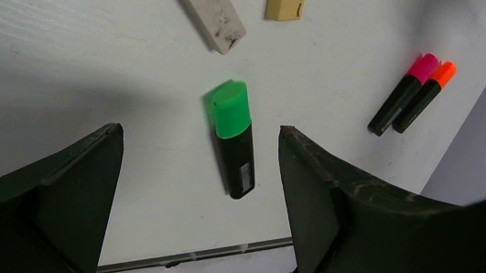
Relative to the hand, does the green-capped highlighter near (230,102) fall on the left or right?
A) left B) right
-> B
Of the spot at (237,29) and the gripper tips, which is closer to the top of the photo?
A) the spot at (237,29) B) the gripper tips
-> A
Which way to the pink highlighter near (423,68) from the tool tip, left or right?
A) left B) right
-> B
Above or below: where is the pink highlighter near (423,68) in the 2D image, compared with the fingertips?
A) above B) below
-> A
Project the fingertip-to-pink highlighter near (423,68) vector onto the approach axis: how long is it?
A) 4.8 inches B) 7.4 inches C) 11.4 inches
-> B
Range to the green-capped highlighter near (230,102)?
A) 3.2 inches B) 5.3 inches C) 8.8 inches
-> C
